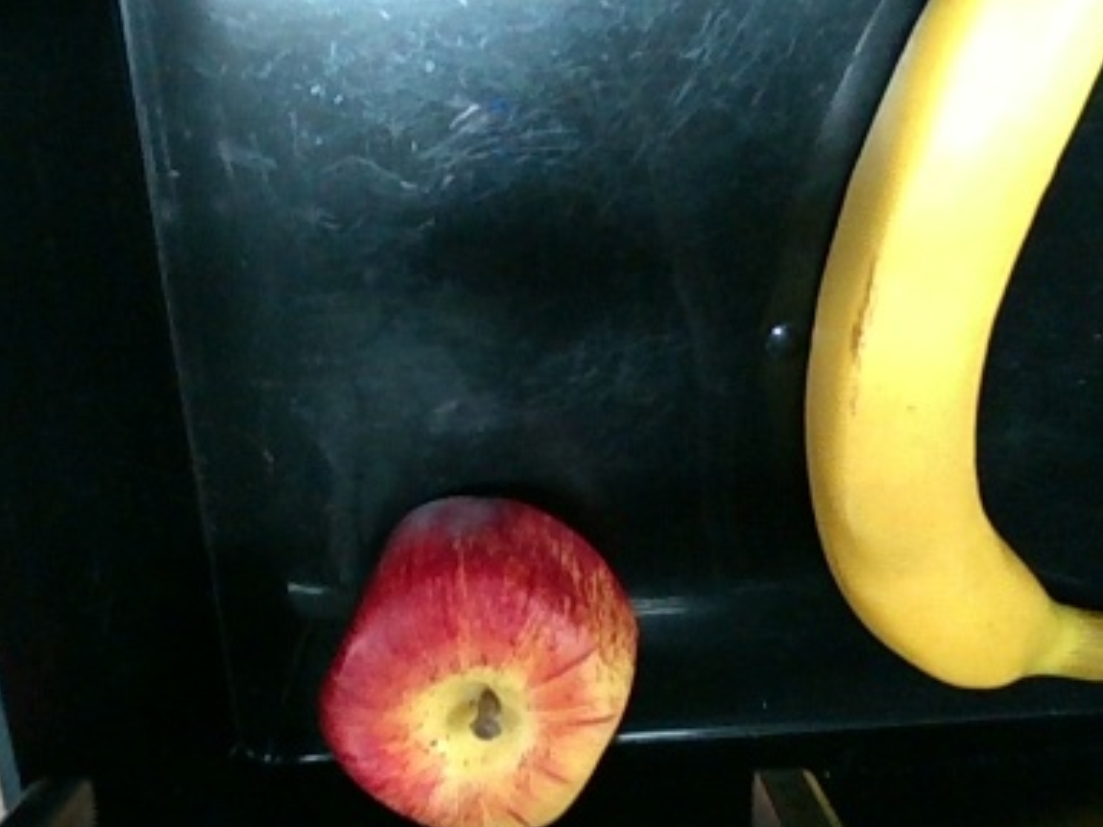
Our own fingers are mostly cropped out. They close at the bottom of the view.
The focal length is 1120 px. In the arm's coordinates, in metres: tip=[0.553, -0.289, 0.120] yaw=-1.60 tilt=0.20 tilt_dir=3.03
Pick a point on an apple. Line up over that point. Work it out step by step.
Apple: at (476, 684)
Where the gripper would land: (455, 587)
Error right in the picture ≈ 0.004 m
Error up in the picture ≈ -0.023 m
Picture right, in the arm's axes = (cos(yaw), sin(yaw)) = (cos(-1.60), sin(-1.60)) = (-0.029, -1.000)
Picture up, in the arm's axes = (-sin(yaw), cos(yaw)) = (1.000, -0.029)
Move = error right × picture right + error up × picture up = 0.004 × (-0.029, -1.000) + (-0.023) × (1.000, -0.029) = (-0.023, -0.003) m
New position = tip + move = (0.553, -0.289) + (-0.023, -0.003) = (0.530, -0.292) m
Distance to move = √((-0.023)² + (-0.003)²) = 0.023 m
Lined up before the move (within 0.02 m)? 0.023 ≥ 0.02, so no
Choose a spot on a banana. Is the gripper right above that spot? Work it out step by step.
Banana: at (1000, 61)
Where the gripper would land: (455, 587)
Error right in the picture ≈ 0.112 m
Error up in the picture ≈ 0.102 m
Picture right, in the arm's axes = (cos(yaw), sin(yaw)) = (cos(-1.60), sin(-1.60)) = (-0.029, -1.000)
Picture up, in the arm's axes = (-sin(yaw), cos(yaw)) = (1.000, -0.029)
Move = error right × picture right + error up × picture up = 0.112 × (-0.029, -1.000) + 0.102 × (1.000, -0.029) = (0.099, -0.115) m
New position = tip + move = (0.553, -0.289) + (0.099, -0.115) = (0.652, -0.404) m
Distance to move = √(0.099² + (-0.115)²) = 0.152 m
Lined up (within 0.02 m)? 0.152 ≥ 0.02, so no
